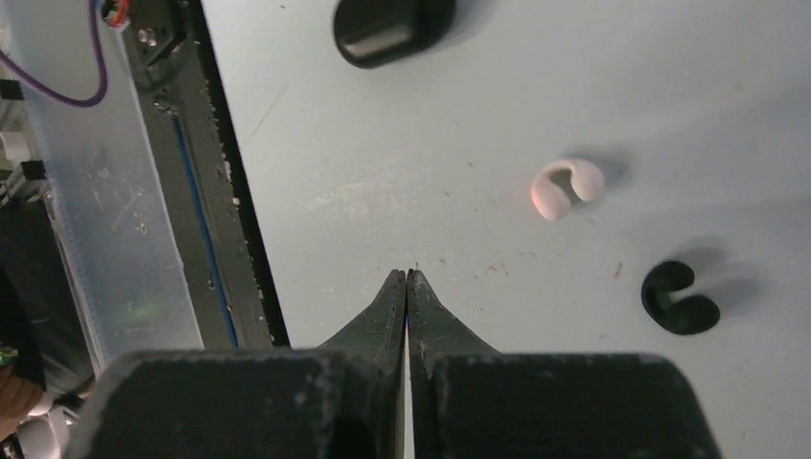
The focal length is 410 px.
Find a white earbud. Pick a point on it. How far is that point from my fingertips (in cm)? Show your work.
Where the fingertips would meet: at (407, 278), depth ~ 14.9 cm
White earbud: at (550, 200), depth ~ 17.1 cm
Forward = object depth - fingertip depth = 17.1 - 14.9 = 2.2 cm
Right of the fingertips ~ 5.9 cm
Down from the fingertips ~ -3.0 cm
Straight-line distance = sqrt(forward**2 + right**2 + down**2) = sqrt(2.2**2 + 5.9**2 + (-3.0)**2) = 7.0 cm
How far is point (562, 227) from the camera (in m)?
0.18
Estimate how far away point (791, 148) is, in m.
0.13
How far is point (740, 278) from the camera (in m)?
0.14
